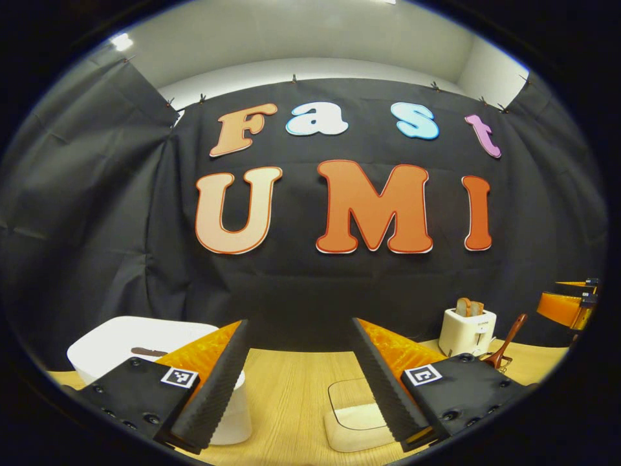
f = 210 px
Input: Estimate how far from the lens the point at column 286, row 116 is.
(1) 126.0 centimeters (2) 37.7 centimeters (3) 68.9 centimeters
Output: 3
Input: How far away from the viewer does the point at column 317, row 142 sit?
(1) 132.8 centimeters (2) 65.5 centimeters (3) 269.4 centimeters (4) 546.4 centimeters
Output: 2
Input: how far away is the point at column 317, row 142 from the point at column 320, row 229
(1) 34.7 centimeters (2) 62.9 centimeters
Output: 1
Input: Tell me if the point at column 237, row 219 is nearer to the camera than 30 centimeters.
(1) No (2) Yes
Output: 1
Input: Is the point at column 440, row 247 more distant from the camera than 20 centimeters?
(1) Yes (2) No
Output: 1
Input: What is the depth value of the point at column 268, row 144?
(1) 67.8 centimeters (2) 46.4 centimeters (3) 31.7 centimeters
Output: 1
